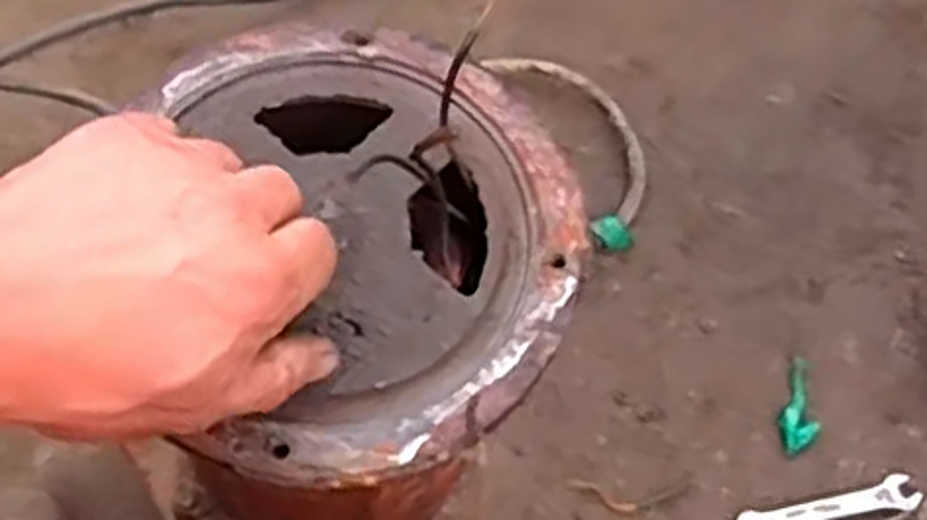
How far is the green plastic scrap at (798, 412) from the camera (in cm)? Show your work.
Edges: (791, 360), (808, 449)
Physical size ≈ 6.0 cm
Size in the image = √((808 − 791)² + (449 − 360)²) = 91 px
Focal length ≈ 1170 px
Depth = focal length × physical size / size in the image = 1170 × 6.0 / 91 = 77.1 cm
